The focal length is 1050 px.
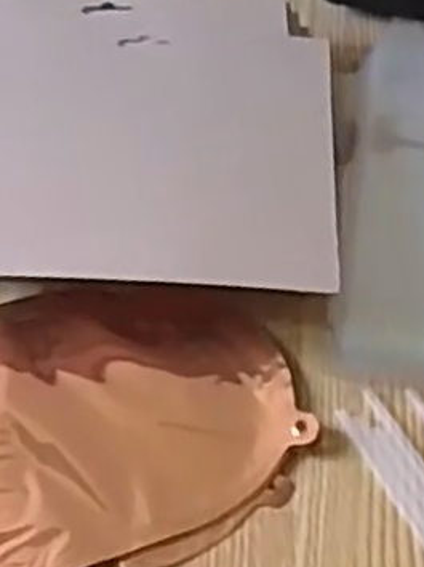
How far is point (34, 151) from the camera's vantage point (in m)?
0.519

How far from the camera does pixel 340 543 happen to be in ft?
1.427

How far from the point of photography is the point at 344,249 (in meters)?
0.519

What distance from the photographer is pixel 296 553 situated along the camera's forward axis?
432mm

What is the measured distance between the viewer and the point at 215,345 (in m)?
0.485

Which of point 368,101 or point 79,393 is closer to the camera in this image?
point 79,393

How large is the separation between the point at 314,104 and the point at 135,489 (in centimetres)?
21.4

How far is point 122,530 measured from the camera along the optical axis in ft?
1.420

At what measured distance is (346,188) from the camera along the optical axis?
54.2 centimetres

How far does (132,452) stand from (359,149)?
0.681 ft

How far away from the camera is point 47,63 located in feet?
1.782

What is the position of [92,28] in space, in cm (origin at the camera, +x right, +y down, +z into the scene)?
(-6.5, -13.8, 55.8)

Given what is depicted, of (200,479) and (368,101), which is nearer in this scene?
(200,479)

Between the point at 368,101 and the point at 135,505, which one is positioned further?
the point at 368,101

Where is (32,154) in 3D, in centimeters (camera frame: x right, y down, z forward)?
(-8.9, -6.4, 51.8)

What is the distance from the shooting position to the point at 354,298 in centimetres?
50.1

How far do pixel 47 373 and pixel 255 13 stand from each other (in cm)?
22.9

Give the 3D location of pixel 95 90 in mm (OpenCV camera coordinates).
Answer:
(-61, -100, 539)

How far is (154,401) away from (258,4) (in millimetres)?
233

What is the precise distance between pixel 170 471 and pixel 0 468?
0.234ft

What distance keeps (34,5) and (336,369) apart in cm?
26.3
